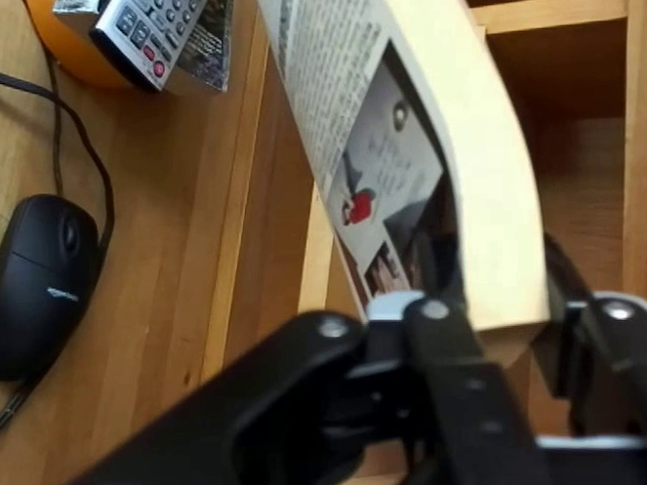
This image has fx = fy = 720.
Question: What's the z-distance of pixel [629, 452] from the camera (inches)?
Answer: 3.7 in

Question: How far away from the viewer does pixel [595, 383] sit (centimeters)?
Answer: 11.3 cm

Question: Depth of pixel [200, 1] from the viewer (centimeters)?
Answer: 41.0 cm

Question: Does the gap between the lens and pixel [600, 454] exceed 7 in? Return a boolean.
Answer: false

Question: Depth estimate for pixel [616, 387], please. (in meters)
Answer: 0.102 m

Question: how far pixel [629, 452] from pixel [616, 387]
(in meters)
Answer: 0.011 m

